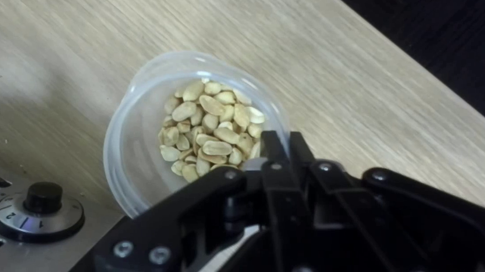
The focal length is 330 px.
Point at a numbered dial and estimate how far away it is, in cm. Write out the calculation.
Pixel: (42, 199)
Edges: (37, 183), (37, 242)
Size in pixels = 242 - 183 = 59 px
Physical size ≈ 3.7 cm
Distance from the camera = focal length × physical size / size in pixels = 330 × 3.7 / 59 = 20.7 cm
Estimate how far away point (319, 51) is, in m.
0.206
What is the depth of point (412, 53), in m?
0.905
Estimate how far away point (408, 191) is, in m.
0.111
